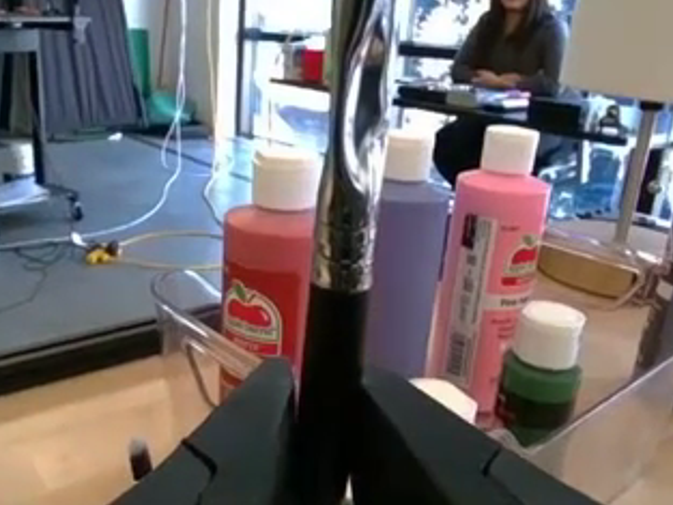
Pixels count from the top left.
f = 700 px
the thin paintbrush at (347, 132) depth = 83 mm
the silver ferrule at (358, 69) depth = 81 mm
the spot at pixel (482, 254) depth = 389 mm
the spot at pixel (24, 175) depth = 3470 mm
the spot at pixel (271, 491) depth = 67 mm
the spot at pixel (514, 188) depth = 379 mm
